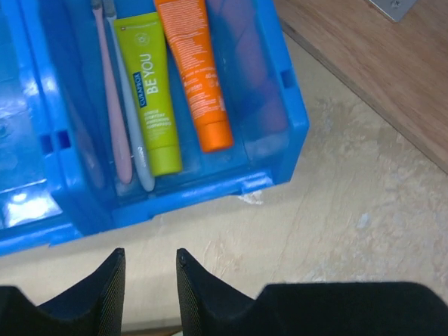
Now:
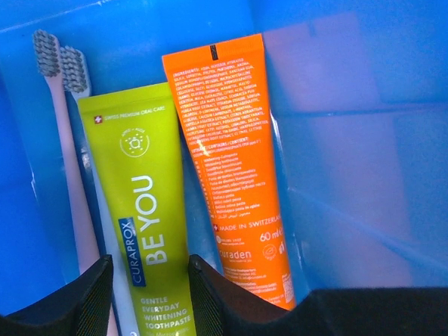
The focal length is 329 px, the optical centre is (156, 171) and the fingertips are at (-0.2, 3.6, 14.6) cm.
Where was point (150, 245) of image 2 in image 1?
[149, 84]
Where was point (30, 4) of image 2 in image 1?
out of view
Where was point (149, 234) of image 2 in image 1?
[148, 78]
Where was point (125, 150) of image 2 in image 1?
[137, 42]
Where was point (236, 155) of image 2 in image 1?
[192, 39]
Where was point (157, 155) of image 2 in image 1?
[153, 45]
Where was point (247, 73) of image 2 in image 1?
[196, 3]
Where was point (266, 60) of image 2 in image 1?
out of view
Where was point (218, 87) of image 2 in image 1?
[182, 10]
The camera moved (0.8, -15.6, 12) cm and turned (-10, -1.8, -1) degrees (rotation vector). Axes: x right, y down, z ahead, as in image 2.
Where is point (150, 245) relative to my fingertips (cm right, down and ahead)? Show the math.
Same point in image 1: (149, 84)
Lens distortion: small
Corrected for the turn = (149, 84) rotated by (10, 1.8, 1) degrees = (161, 19)
Disparity in y = 19 - 245 = -226 px
Pixels from centre = 19 - 171 = -152 px
Depth = (focal length * move down - pixels from centre * move ahead) / disparity = (329 * (-15.6) - (-152) * 12) / (-226) = (-5132.4 - (-1824)) / (-226) = -3308.4 / (-226) = 14.6 cm
Right of the camera = (x - centre x) * depth / focal length = (150 - 156) * 14.6 / 329 = -0.3 cm
Down from the camera = (y - centre y) * depth / focal length = (245 - 171) * 14.6 / 329 = 3.3 cm
From the fingertips = (right, down, depth) - fingertips = (-0.3, 3.3, 14.6) - (-0.2, 3.6, 14.6) = (-0.1, -0.3, 0.0) cm
If I closed now, would that point be between the fingertips? yes
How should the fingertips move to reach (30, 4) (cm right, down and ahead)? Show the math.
Same point in image 1: out of view, so can't triangulate
Estimated depth ≈ 14.1 cm
Right of the camera = (x - centre x) * depth / focal length = (30 - 156) * 14.1 / 329 = -5.4 cm
Down from the camera = (y - centre y) * depth / focal length = (4 - 171) * 14.1 / 329 = -7.2 cm
From the fingertips = (right, down, depth) - fingertips = (-5.4, -7.2, 14.1) - (-0.2, 3.6, 14.6) = (-5.2, -10.8, -0.5) cm
If I closed now, would that point be between the fingertips? no
